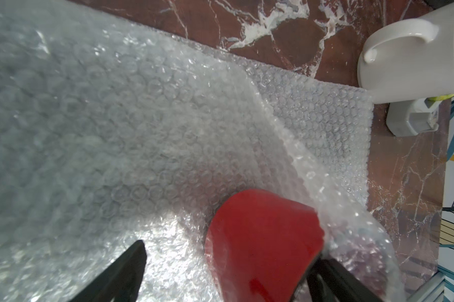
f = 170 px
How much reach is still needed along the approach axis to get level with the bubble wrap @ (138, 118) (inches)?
2.1 inches.
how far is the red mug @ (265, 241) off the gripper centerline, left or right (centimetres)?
Right: 2.2 centimetres.
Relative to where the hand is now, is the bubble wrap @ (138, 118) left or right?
Left.
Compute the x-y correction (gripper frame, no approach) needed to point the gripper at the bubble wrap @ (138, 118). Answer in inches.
Left: 2.3 inches, up: 2.1 inches.
